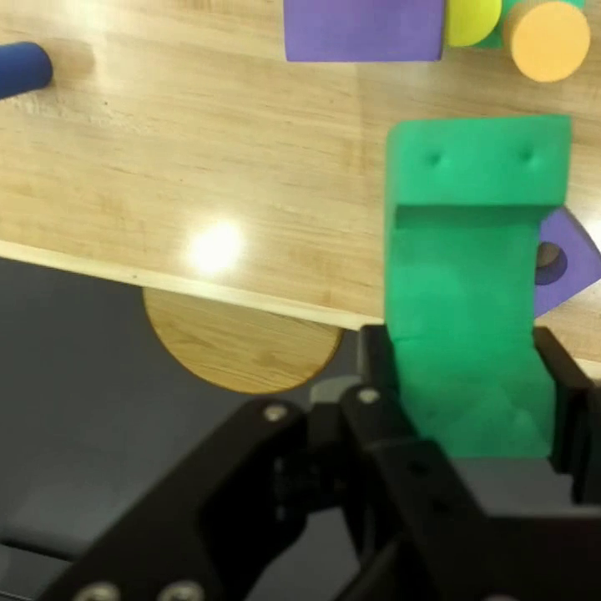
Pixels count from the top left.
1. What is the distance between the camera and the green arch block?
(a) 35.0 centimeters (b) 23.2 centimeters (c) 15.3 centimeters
(c) 15.3 centimeters
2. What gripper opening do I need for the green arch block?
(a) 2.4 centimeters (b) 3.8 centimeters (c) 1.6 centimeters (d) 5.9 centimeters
(b) 3.8 centimeters
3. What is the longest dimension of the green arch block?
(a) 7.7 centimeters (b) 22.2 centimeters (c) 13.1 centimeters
(a) 7.7 centimeters
